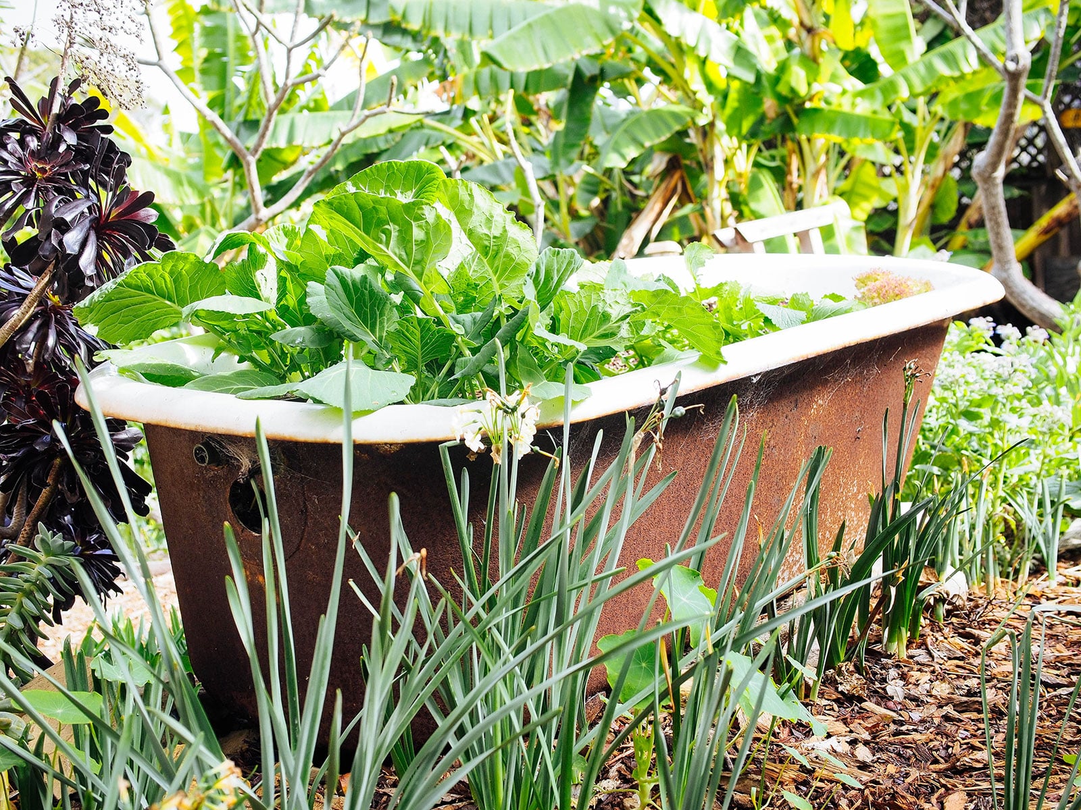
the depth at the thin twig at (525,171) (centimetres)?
229.4 cm
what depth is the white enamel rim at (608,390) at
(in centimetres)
139.9 cm
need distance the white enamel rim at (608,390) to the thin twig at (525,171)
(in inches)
39.5 in
